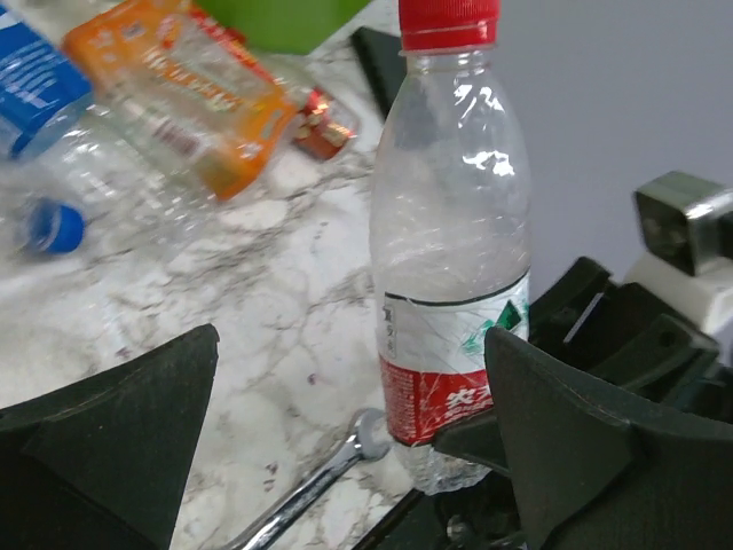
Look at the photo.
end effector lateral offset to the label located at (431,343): right 3 cm
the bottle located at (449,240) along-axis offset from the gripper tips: 3 cm
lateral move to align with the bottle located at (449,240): right 3 cm
